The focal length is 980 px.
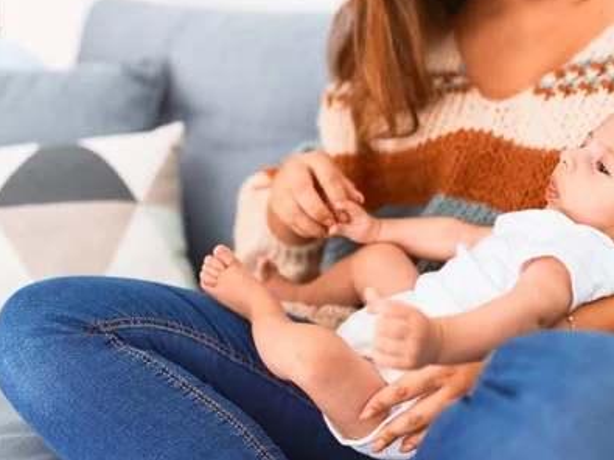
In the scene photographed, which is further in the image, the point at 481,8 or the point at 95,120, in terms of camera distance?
the point at 95,120

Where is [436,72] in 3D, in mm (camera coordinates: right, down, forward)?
(196, -240, 1481)

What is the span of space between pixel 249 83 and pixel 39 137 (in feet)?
1.31

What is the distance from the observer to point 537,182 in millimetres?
1283

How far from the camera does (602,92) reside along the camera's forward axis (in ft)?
4.12

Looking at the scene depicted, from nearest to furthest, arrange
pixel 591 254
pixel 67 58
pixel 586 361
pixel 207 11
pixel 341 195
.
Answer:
pixel 586 361, pixel 591 254, pixel 341 195, pixel 207 11, pixel 67 58

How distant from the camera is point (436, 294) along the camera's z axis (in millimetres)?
1083

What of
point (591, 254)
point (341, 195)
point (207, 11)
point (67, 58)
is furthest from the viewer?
point (67, 58)

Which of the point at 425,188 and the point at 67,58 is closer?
the point at 425,188

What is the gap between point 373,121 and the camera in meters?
1.48

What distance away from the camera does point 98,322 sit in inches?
43.6

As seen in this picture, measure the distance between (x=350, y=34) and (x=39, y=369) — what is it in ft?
2.42

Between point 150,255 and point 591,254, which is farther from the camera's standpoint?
point 150,255

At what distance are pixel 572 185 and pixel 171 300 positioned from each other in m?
0.50

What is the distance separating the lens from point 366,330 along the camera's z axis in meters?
1.13

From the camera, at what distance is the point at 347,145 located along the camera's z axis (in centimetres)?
152

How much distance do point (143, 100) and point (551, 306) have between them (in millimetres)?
1119

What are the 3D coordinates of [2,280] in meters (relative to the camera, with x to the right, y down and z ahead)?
(-0.50, 0.08, 1.64)

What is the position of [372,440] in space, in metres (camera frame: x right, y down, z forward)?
(0.07, 0.22, 1.02)

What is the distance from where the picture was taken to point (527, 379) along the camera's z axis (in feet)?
2.48

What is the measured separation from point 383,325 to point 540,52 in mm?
679

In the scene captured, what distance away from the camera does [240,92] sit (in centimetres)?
182

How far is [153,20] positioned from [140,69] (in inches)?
6.8
